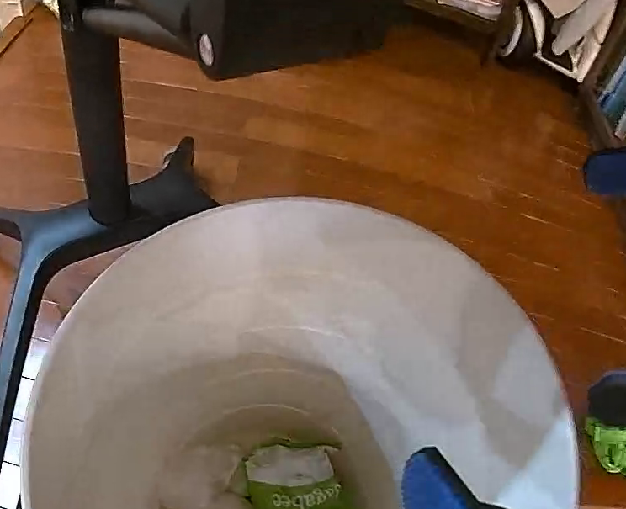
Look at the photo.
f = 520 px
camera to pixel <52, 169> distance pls It's 92.4 centimeters away.
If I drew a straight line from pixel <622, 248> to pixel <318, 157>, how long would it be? I get 83.0 centimeters.
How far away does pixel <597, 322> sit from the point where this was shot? Depth: 101.3 centimeters.
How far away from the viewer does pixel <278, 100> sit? Close to 115.4 centimeters.
